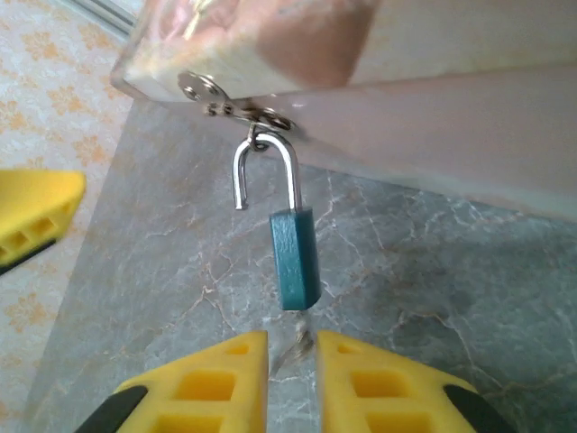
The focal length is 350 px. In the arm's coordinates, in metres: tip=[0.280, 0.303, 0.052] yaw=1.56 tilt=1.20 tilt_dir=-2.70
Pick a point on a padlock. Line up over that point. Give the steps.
Padlock: pixel (295, 258)
Spot straight below the gripper: (378, 359)
Gap right in the image ≈ 0.015 m, after correcting for the viewing angle (in raw pixels, the point is left of the landing spot)
Gap up in the image ≈ 0.017 m
Image right, in the arm's axes = (cos(yaw), sin(yaw)) = (cos(1.56), sin(1.56)) = (0.011, 1.000)
Image up, in the arm's axes = (-sin(yaw), cos(yaw)) = (-1.000, 0.011)
Move = gap right * image right + gap up * image up = 0.015 * (0.011, 1.000) + 0.017 * (-1.000, 0.011) = (-0.017, 0.015) m
Goal = tip + move = (0.280, 0.303) + (-0.017, 0.015) = (0.263, 0.318) m
Distance to move = sqrt((-0.017)^2 + 0.015^2) = 0.023 m
Lined up to begin with (within 0.02 m)? 0.023 >= 0.02, so no
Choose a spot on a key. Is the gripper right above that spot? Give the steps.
Key: pixel (288, 350)
Spot straight below the gripper: (378, 359)
Gap right in the image ≈ -0.042 m
Gap up in the image ≈ 0.009 m
Image right, in the arm's axes = (cos(yaw), sin(yaw)) = (cos(1.56), sin(1.56)) = (0.011, 1.000)
Image up, in the arm's axes = (-sin(yaw), cos(yaw)) = (-1.000, 0.011)
Move = gap right * image right + gap up * image up = -0.042 * (0.011, 1.000) + 0.009 * (-1.000, 0.011) = (-0.009, -0.042) m
Goal = tip + move = (0.280, 0.303) + (-0.009, -0.042) = (0.271, 0.261) m
Distance to move = sqrt((-0.009)^2 + (-0.042)^2) = 0.043 m
Lined up (within 0.02 m)? 0.043 >= 0.02, so no
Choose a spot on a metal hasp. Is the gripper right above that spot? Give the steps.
Metal hasp: pixel (226, 108)
Spot straight below the gripper: (378, 359)
Gap right in the image ≈ 0.009 m, after correcting for the viewing angle (in raw pixels, the point is left of the landing spot)
Gap up in the image ≈ 0.058 m
Image right, in the arm's axes = (cos(yaw), sin(yaw)) = (cos(1.56), sin(1.56)) = (0.011, 1.000)
Image up, in the arm's axes = (-sin(yaw), cos(yaw)) = (-1.000, 0.011)
Move = gap right * image right + gap up * image up = 0.009 * (0.011, 1.000) + 0.058 * (-1.000, 0.011) = (-0.058, 0.010) m
Goal = tip + move = (0.280, 0.303) + (-0.058, 0.010) = (0.222, 0.313) m
Distance to move = sqrt((-0.058)^2 + 0.010^2) = 0.059 m
Lined up (within 0.02 m)? 0.059 >= 0.02, so no
